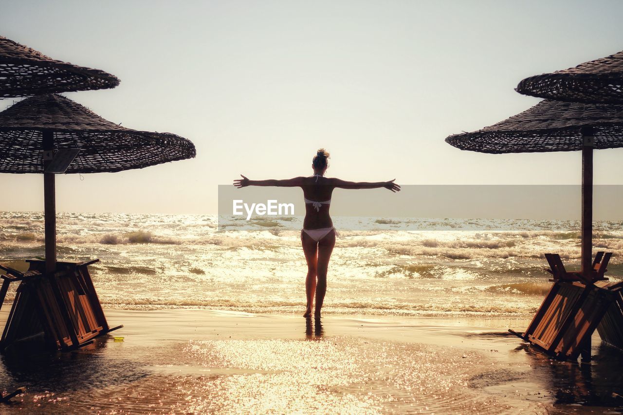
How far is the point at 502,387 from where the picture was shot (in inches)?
153

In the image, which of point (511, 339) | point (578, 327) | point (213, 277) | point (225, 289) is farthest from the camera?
point (213, 277)

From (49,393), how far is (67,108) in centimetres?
305

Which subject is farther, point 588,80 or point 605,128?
point 605,128

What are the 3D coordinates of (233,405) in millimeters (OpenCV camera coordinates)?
(-512, 1302, 3371)

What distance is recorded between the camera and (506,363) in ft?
15.3

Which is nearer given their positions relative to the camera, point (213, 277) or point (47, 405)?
point (47, 405)

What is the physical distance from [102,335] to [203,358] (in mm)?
1707

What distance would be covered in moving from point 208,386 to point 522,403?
2.22 m

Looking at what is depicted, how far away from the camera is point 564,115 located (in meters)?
5.33

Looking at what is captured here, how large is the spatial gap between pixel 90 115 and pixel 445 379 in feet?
14.2

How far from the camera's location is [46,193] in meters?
5.21

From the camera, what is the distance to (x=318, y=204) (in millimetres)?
6352

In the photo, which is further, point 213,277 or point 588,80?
point 213,277

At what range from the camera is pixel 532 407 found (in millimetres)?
3439

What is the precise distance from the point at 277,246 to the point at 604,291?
21580mm

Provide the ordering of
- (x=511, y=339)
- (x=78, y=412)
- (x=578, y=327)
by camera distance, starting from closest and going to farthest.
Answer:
(x=78, y=412)
(x=578, y=327)
(x=511, y=339)

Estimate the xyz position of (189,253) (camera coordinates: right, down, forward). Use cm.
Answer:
(-514, 192, 2159)

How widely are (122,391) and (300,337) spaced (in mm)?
2178

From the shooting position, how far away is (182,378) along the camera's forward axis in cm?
396

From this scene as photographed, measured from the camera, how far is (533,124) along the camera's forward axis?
212 inches

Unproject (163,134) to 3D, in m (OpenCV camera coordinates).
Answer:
(-1.47, -0.73, 5.12)

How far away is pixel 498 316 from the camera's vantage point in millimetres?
8086
